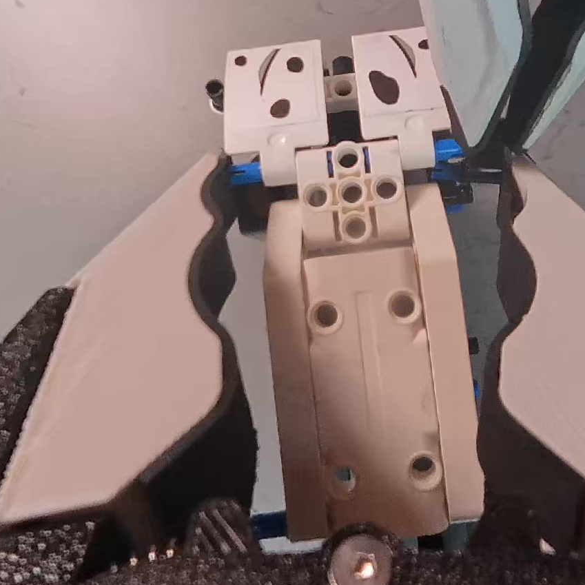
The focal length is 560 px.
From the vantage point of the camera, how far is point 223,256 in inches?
4.21

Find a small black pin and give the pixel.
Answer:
(484, 171)

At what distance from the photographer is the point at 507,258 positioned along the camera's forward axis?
0.343 ft

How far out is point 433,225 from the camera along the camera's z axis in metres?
0.116

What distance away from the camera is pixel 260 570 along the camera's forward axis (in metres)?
0.057

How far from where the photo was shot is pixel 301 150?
0.418 feet

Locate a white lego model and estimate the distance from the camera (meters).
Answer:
(364, 360), 0.113 meters

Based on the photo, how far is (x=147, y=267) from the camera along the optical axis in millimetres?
101

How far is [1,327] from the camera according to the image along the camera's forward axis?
22.6 centimetres

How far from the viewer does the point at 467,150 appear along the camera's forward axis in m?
0.114
